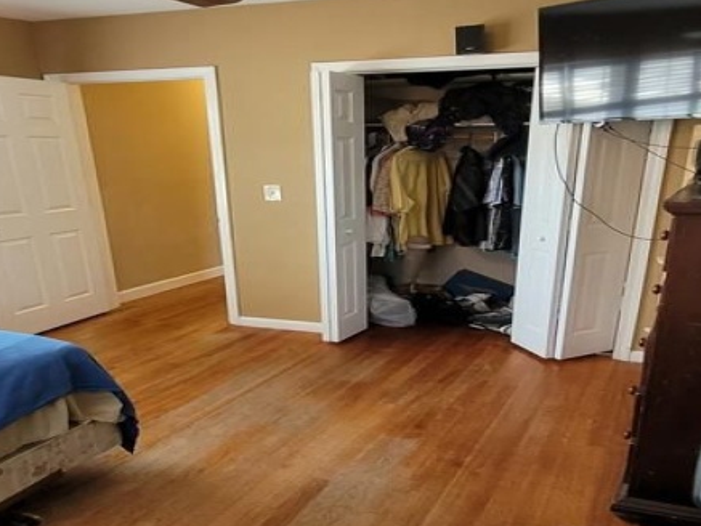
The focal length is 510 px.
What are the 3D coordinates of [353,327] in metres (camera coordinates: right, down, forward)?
(0.02, 0.46, 3.59)

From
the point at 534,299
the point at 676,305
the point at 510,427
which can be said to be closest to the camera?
the point at 676,305

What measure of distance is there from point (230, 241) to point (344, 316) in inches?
39.3

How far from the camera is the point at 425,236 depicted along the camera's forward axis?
375 cm

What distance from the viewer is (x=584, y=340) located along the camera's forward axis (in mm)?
3124

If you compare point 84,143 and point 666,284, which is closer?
point 666,284

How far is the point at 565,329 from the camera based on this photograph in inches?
121

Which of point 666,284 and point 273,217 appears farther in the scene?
point 273,217

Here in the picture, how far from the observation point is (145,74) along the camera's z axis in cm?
350

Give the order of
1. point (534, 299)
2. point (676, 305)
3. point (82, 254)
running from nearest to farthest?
1. point (676, 305)
2. point (534, 299)
3. point (82, 254)

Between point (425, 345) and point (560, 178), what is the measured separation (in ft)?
4.42

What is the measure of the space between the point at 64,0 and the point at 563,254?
330 cm

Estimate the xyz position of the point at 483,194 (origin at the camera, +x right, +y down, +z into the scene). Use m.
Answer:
(0.93, -0.47, 3.58)

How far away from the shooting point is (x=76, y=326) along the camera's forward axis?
150 inches

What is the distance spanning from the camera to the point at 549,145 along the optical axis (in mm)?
2898

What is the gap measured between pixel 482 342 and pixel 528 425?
1.06 meters

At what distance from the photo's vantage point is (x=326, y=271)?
11.1 ft

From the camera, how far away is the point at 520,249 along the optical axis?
127 inches

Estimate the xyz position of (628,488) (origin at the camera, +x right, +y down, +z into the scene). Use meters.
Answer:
(0.96, 0.78, 1.76)

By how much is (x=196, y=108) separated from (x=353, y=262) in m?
2.55

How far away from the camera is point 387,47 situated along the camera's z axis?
9.95 feet

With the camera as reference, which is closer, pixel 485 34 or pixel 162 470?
pixel 162 470

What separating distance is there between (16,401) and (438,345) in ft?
8.01
